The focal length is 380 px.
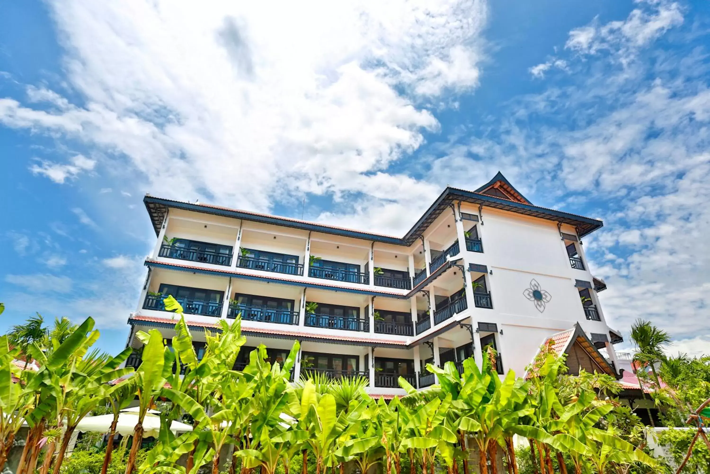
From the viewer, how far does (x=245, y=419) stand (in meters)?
7.71

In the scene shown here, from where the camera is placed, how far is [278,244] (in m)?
22.6

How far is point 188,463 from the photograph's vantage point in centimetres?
747

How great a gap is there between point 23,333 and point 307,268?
12.1 meters

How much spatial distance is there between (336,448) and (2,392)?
6.00 meters

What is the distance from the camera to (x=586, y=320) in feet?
58.9

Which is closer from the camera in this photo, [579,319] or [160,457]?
[160,457]

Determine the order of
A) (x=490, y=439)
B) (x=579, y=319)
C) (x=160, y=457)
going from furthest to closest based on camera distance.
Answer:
(x=579, y=319) → (x=490, y=439) → (x=160, y=457)

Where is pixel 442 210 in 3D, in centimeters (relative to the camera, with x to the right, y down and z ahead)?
(452, -134, 1966)

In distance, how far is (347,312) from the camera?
2241 cm

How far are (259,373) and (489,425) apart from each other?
494 cm

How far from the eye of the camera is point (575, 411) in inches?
320

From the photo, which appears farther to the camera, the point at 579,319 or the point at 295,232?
the point at 295,232

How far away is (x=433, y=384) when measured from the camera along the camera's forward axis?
56.3ft

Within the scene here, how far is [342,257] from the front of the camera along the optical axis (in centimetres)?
2381

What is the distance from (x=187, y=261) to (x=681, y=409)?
67.0ft

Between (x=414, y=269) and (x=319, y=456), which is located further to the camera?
(x=414, y=269)

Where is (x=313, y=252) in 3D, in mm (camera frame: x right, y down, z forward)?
(-2551, 961, 23344)

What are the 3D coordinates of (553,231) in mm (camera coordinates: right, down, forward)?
(10493, -294, 20188)

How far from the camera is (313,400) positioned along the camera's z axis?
8016 millimetres

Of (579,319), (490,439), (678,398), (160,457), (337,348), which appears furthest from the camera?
(337,348)

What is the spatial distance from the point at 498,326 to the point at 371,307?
703 centimetres

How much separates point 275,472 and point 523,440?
7714mm
